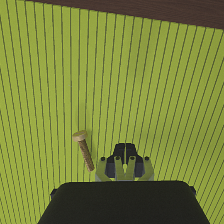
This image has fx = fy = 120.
Q: How far does the bolt seen at (84, 148) sit to either side of the jaws?
A: About 2.6 inches left, I think.
Q: How deep is the bolt seen at (84, 148) relative to the fingertips, in the gripper's pointing direction?
A: Still 1.3 inches.
